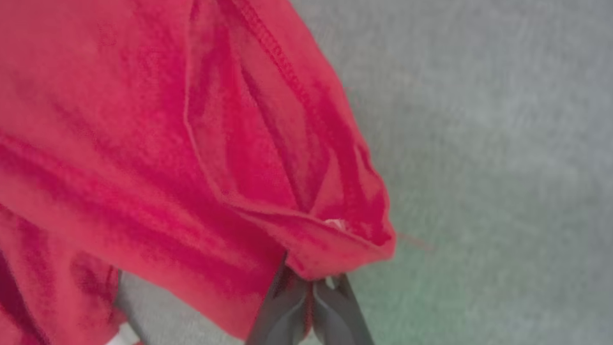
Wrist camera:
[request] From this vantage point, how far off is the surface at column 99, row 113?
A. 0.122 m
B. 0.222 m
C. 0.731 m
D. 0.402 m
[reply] A
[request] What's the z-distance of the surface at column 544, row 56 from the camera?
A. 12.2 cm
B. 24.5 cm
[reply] A
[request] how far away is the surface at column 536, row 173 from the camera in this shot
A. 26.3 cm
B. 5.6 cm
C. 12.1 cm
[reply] C
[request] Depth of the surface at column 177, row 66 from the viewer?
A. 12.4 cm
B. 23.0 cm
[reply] A
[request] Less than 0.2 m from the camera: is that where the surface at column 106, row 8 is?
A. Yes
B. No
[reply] A
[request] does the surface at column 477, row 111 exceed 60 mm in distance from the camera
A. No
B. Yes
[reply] B
